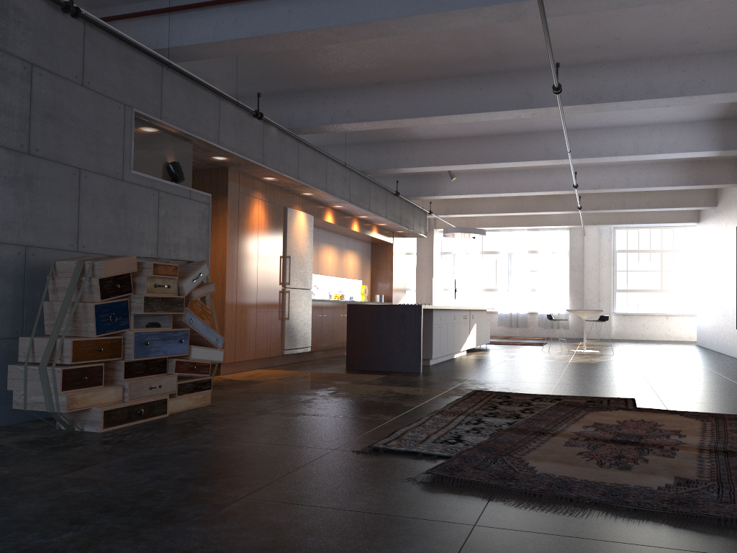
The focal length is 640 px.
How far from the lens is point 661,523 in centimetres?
272

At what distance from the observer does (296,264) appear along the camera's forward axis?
10065 mm

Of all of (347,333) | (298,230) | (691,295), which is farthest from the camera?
(691,295)

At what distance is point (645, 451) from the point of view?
395cm

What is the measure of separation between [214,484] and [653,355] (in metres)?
12.1

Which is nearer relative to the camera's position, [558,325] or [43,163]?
[43,163]

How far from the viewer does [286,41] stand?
6.17 metres

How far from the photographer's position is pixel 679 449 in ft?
13.2

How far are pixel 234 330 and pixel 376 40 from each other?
408 cm

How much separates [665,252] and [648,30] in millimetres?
15504

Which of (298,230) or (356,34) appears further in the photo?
(298,230)

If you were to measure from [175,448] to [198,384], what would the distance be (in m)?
1.72

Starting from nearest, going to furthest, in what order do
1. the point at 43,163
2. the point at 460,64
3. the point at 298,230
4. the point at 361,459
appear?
the point at 361,459 → the point at 43,163 → the point at 460,64 → the point at 298,230

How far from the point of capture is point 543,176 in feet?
45.1

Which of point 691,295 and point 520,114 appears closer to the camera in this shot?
point 520,114

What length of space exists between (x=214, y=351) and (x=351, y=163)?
6.77 metres

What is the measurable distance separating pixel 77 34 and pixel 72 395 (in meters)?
3.02

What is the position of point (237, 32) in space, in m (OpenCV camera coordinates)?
(-1.52, -2.48, 6.12)

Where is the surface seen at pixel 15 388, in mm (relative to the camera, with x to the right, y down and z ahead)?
(-2630, 678, 4411)

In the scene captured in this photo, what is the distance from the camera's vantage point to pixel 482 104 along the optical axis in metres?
8.30

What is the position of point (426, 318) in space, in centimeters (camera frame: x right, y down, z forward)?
(49, 45, 1017)

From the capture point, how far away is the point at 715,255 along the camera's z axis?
15530 millimetres

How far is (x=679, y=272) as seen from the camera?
20938mm
